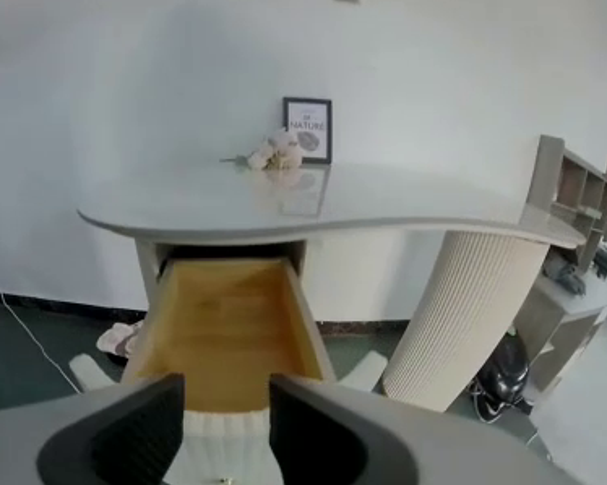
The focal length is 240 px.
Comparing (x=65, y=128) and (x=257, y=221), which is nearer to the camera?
(x=257, y=221)

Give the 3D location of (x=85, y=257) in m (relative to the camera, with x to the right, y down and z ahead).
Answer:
(-0.923, 0.056, 0.780)

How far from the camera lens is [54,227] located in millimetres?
697

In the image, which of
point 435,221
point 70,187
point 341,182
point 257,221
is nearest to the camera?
point 257,221

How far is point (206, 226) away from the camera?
235 mm

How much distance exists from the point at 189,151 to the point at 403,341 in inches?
39.72

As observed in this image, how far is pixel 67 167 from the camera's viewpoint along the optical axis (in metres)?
0.629

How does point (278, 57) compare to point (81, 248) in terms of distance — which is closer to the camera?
point (278, 57)

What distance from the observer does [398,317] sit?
47.41 inches

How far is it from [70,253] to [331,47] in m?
1.300

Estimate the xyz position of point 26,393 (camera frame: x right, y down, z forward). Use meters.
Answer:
(-1.053, 0.627, 0.468)

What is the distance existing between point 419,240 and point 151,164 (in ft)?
3.522

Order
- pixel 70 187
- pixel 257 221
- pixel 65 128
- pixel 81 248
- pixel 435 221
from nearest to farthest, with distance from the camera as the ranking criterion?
1. pixel 257 221
2. pixel 435 221
3. pixel 65 128
4. pixel 70 187
5. pixel 81 248

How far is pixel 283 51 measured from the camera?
2.194 ft

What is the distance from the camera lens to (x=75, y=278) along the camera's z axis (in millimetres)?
806

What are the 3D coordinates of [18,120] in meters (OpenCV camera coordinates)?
(-1.059, -0.527, 0.491)

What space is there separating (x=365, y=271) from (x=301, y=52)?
2.735ft

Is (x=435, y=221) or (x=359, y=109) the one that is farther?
(x=359, y=109)

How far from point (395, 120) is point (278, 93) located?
0.404 metres

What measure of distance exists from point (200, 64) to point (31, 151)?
769 millimetres

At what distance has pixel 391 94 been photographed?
78.9cm

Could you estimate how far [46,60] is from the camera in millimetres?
451

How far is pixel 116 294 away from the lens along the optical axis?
879mm
